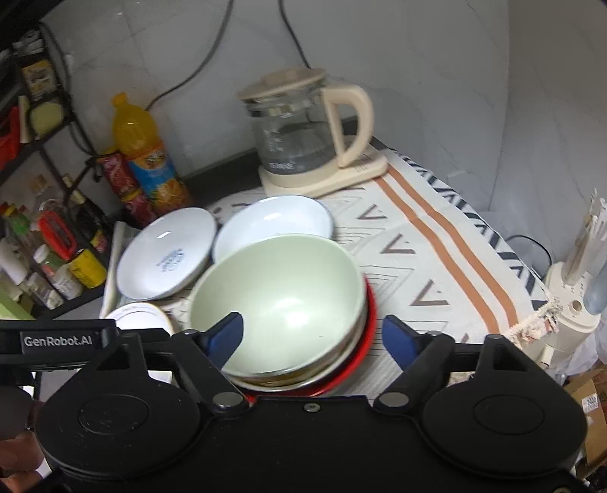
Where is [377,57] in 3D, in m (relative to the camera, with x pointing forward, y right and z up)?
(0.501, 0.145, 0.423)

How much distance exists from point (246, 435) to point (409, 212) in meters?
0.402

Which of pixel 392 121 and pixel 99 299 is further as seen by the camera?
pixel 392 121

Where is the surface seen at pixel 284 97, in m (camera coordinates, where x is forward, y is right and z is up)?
(0.354, -0.038, 0.214)

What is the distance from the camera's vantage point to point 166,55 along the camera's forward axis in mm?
376

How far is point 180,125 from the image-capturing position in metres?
0.482

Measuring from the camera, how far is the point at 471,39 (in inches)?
19.75

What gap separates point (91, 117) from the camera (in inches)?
15.25

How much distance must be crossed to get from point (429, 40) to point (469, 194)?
585 millimetres

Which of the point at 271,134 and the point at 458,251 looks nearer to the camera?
the point at 458,251

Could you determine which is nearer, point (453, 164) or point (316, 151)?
point (316, 151)

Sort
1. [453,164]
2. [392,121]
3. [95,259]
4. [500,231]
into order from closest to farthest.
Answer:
[95,259], [392,121], [453,164], [500,231]

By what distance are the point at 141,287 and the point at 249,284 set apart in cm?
24.9

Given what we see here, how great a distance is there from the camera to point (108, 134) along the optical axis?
42.5 cm

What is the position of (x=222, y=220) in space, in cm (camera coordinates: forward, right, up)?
(48.0, -15.6, 5.3)

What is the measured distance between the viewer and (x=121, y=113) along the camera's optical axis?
36.4 centimetres

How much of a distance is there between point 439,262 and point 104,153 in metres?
0.596

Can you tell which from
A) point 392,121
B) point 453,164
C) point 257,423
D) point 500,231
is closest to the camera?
point 257,423

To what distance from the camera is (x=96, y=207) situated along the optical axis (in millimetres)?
443

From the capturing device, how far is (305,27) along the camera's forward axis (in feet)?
1.379

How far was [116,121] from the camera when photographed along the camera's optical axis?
1.207 ft

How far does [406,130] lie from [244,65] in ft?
1.409

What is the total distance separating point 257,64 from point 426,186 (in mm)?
386
